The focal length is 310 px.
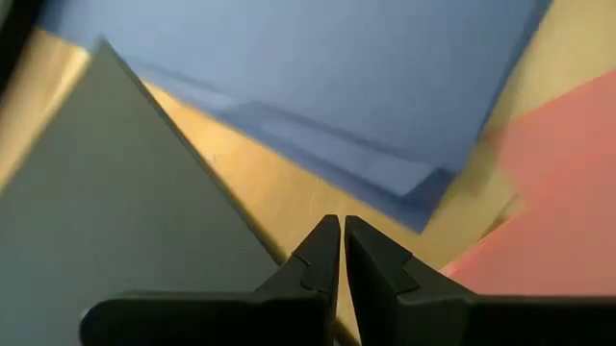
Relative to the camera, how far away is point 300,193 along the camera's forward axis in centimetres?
14.4

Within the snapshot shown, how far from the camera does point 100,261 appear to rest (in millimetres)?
187

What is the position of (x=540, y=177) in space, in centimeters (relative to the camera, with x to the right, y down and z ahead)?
(8.2, 0.0, 11.0)

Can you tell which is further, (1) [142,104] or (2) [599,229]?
(1) [142,104]

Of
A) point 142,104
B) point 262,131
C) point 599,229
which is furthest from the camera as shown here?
point 142,104

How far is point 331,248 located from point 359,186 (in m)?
0.060

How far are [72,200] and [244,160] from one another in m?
0.134

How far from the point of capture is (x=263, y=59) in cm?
15.8

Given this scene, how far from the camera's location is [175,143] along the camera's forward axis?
0.174m

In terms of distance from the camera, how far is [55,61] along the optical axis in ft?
0.744

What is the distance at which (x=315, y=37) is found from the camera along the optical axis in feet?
0.486

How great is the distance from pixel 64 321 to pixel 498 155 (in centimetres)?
25.8

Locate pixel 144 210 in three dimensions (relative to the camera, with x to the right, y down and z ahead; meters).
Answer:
(-0.095, 0.020, 0.178)

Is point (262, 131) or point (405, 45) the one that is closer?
point (405, 45)

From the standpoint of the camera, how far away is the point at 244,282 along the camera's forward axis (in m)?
0.149

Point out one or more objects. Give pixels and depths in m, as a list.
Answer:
- grey sheet [115, 202]: 0.187 m
- blue paper [318, 86]: 0.145 m

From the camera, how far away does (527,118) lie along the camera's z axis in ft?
0.372
